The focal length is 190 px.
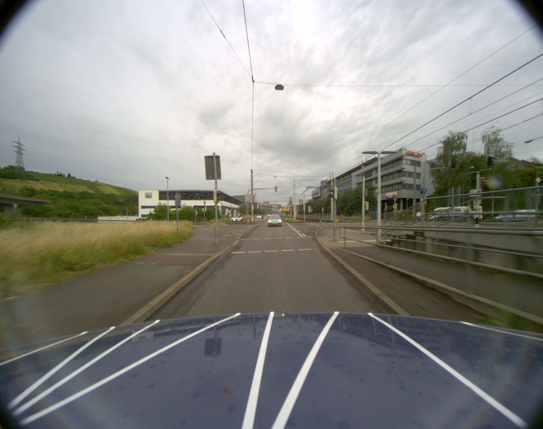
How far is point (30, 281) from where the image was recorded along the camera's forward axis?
397cm

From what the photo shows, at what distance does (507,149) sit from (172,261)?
2232 inches

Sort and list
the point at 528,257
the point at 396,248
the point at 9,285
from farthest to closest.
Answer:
the point at 396,248, the point at 9,285, the point at 528,257

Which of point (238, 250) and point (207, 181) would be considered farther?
point (207, 181)

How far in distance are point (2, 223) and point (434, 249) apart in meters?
21.8

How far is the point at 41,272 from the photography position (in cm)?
444

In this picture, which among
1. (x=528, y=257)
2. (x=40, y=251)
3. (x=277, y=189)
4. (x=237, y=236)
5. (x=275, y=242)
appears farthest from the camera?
(x=277, y=189)

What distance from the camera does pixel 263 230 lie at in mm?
19300

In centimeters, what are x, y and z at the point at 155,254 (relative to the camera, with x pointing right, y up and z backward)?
(-473, -151, -768)

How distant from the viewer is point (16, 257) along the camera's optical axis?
4.96m

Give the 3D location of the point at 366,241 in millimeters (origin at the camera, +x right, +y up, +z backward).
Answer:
(5052, -1333, -10295)

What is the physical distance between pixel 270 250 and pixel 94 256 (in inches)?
244

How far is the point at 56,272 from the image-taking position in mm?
4738

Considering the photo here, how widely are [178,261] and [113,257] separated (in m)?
1.84

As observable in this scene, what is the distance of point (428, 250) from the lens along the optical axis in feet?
18.3

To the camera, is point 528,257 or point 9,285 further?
point 9,285

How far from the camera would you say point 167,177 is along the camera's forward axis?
3337 centimetres

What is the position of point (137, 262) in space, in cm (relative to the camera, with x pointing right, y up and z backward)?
(-452, -152, -638)

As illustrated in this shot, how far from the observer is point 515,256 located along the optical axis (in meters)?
3.54

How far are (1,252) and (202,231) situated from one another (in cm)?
1274

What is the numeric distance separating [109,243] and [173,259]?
2.22 m

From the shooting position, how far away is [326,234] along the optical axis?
13642mm

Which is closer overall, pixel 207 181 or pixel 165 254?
pixel 165 254
